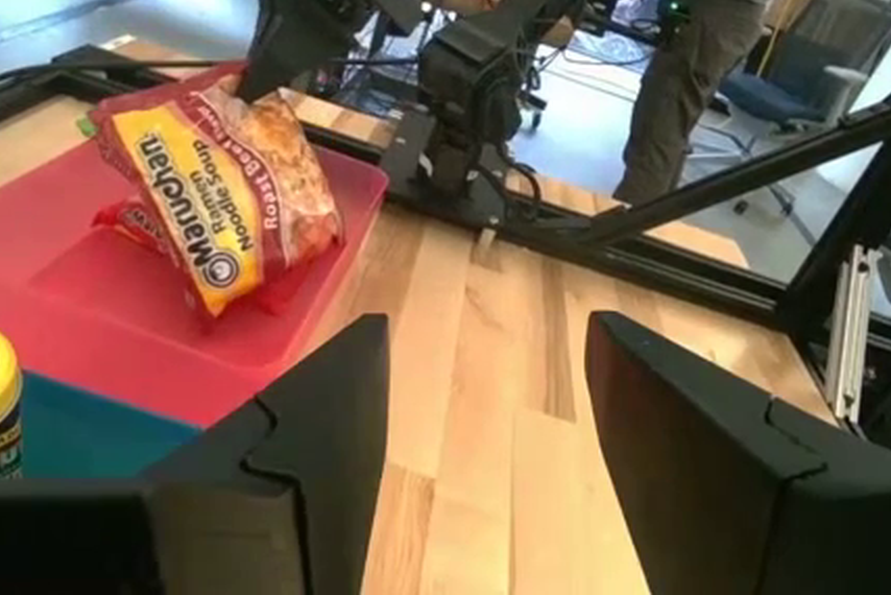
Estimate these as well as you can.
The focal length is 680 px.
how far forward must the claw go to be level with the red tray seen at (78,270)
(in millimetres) 294
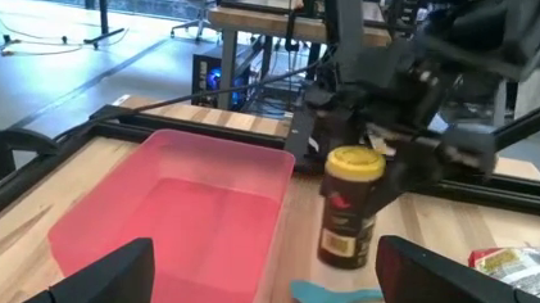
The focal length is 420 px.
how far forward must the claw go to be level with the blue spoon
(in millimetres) 250
